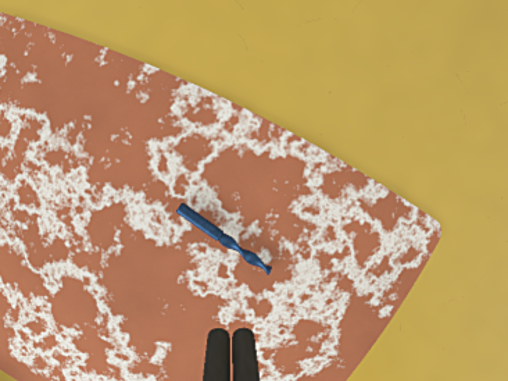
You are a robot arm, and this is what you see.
The up/down offset of the drill bit at <220, 235> from the tool axis, in the gripper's own frame, is 2 cm up.
The drill bit at <220, 235> sits 19 cm from the camera.
